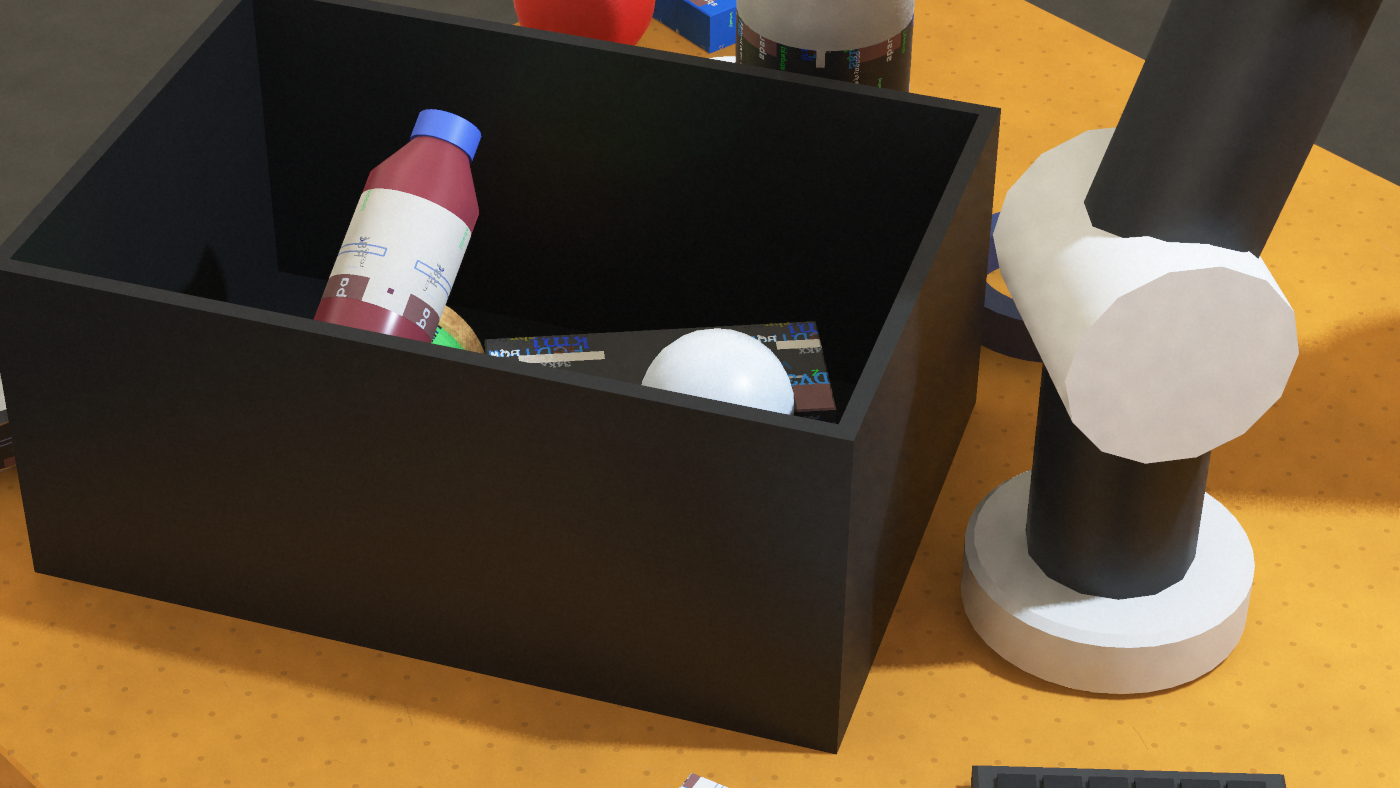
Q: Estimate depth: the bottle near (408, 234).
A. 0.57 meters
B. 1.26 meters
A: B
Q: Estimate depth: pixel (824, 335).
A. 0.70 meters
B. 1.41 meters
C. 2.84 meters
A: B
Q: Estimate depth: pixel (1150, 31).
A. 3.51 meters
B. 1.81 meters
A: A
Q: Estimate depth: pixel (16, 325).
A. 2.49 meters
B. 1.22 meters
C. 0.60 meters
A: B
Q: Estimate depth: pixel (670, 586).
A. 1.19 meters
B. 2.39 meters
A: A
